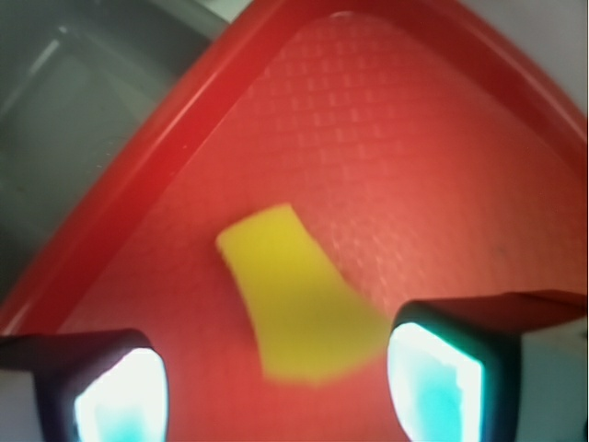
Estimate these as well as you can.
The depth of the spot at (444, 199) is 13 cm.
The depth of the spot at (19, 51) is 18 cm.
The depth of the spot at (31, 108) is 18 cm.
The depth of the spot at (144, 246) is 12 cm.
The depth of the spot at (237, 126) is 12 cm.
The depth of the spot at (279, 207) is 12 cm.
